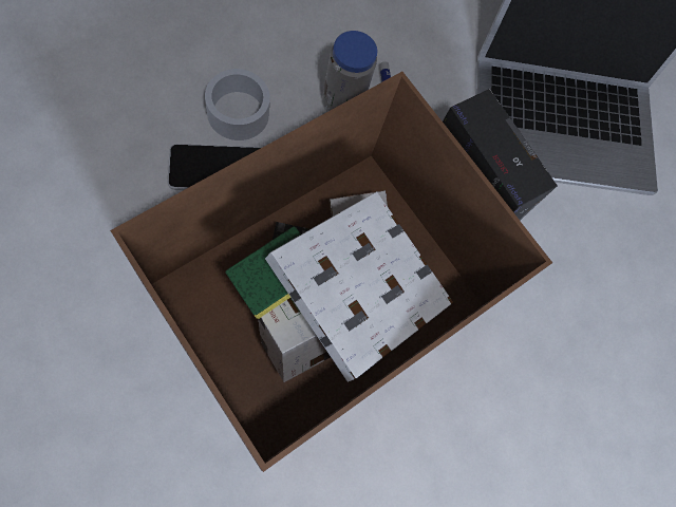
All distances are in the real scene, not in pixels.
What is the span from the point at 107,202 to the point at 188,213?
8.98 inches

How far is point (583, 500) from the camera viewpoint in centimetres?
87.1

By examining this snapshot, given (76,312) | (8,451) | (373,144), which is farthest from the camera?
(373,144)

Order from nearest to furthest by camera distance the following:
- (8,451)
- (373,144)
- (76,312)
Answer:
(8,451) → (76,312) → (373,144)

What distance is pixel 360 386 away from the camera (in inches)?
34.61

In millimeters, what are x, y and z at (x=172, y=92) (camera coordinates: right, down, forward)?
(-257, -251, 988)

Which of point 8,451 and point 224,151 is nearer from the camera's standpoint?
point 8,451

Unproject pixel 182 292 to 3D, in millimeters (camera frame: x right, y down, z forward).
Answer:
(-218, 54, 889)

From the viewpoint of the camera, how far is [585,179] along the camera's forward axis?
1.021 metres

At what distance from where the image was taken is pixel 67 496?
0.793m

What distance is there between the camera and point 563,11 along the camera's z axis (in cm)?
96.7

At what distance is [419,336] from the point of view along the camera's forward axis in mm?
912

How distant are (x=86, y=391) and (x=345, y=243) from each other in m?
0.406

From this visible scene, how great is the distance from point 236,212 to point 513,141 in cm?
37.4

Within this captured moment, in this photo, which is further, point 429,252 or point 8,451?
point 429,252

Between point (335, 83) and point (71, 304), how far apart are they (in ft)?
1.590

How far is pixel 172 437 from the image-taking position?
83.0 centimetres

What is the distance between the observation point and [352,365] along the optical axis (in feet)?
2.203

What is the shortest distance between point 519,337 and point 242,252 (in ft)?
1.399

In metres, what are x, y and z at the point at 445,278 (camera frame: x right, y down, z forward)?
(0.161, 0.037, 0.945)

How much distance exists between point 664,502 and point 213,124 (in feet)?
2.794

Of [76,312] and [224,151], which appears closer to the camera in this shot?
[76,312]

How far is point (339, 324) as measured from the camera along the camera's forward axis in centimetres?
68.2
